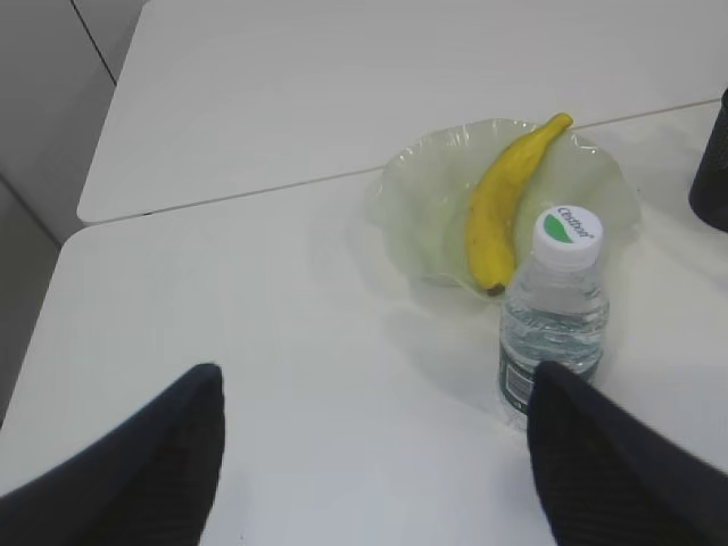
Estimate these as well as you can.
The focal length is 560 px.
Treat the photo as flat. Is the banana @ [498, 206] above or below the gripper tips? Above
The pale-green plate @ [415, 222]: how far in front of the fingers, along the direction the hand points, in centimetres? 40.0 centimetres
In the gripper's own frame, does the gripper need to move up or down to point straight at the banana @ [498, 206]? Down
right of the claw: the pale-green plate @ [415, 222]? Yes
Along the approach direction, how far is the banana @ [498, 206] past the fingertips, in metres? 0.366 metres
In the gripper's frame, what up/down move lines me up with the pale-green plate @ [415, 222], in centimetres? Down: 8.7 centimetres
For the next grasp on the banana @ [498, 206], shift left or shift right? Right
